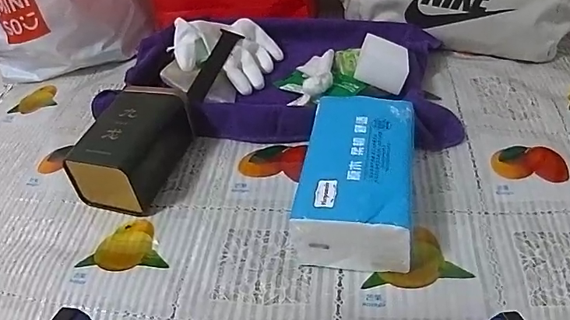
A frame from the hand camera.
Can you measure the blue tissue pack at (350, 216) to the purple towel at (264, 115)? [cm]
18.0 cm

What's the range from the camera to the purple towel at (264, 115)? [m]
0.475 m

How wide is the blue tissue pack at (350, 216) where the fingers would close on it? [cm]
8.5 cm

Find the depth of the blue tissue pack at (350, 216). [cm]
33.4 cm

